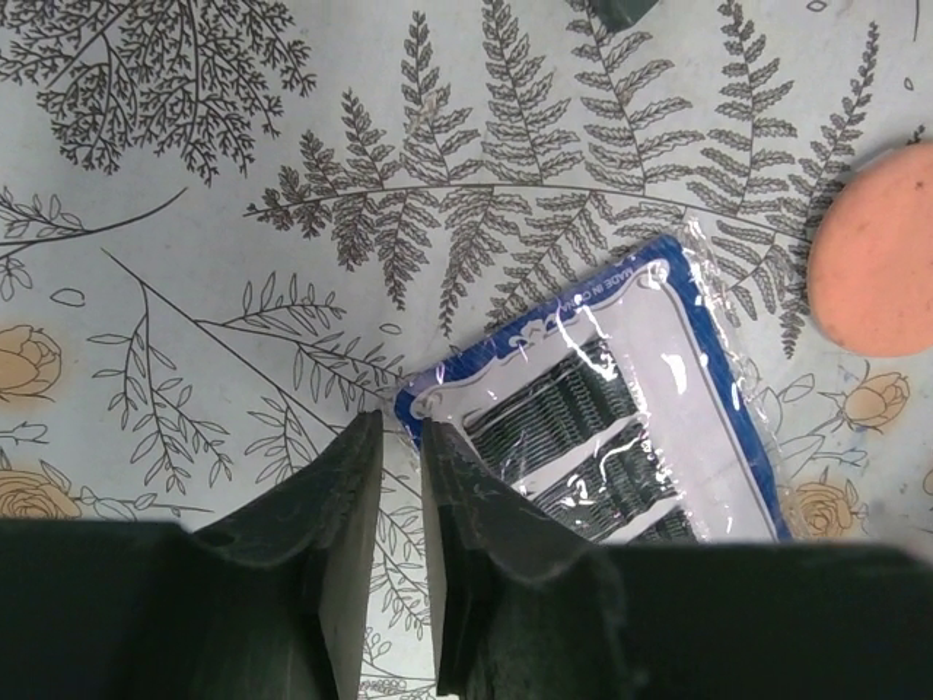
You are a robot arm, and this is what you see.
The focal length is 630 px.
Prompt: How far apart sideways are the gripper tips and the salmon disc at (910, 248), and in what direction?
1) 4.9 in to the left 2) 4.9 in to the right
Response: 2

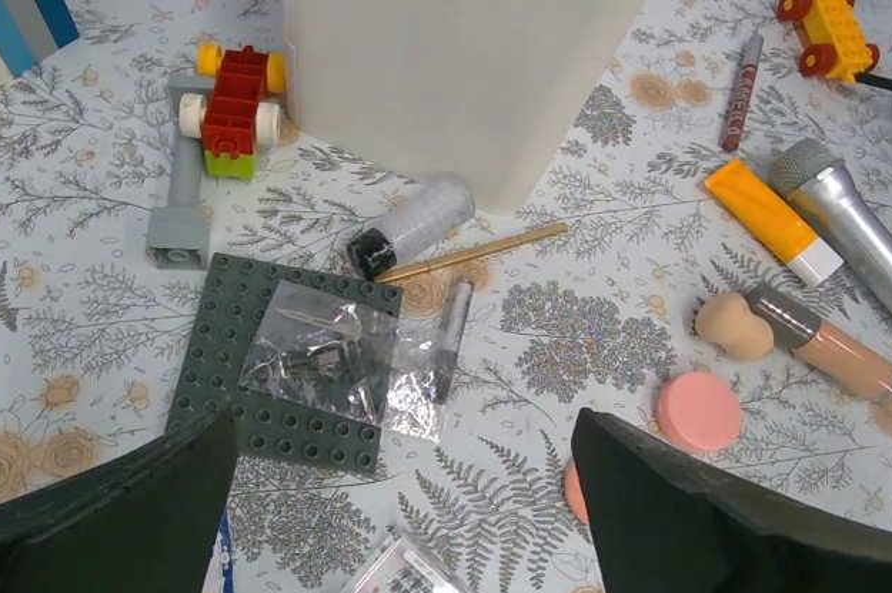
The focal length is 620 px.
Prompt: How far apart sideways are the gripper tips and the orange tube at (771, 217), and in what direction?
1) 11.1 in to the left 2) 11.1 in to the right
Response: 2

